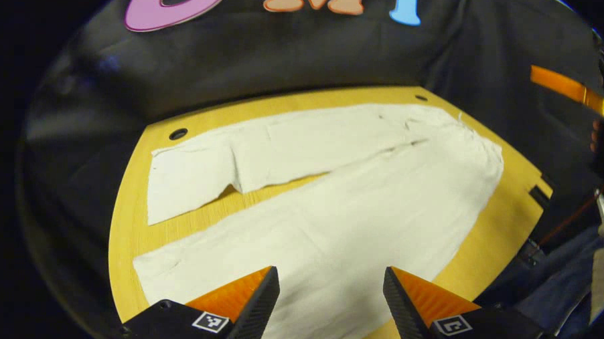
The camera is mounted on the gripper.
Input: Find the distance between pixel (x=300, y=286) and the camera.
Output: About 21.4 centimetres.
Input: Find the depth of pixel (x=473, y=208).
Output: About 28.3 centimetres.
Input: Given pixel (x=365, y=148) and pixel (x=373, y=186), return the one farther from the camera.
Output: Pixel (x=365, y=148).
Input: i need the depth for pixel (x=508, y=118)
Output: About 46.8 centimetres.
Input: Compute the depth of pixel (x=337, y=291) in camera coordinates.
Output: About 20.8 centimetres.
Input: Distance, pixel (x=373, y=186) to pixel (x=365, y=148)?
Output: About 12.1 centimetres.
